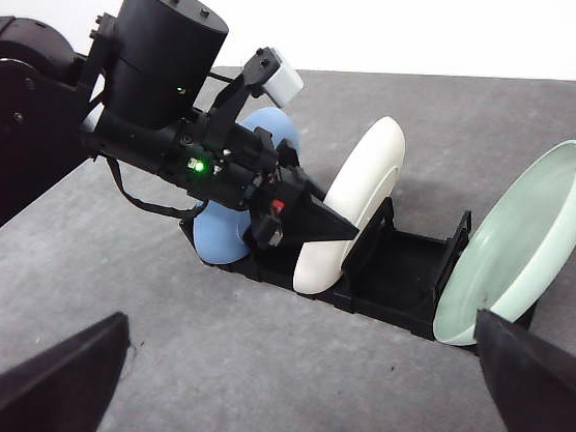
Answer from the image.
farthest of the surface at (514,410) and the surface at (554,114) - the surface at (554,114)
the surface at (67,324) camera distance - 63.0 cm
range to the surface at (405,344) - 46.1 cm
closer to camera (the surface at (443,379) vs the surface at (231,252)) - the surface at (443,379)
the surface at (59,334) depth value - 62.1 cm
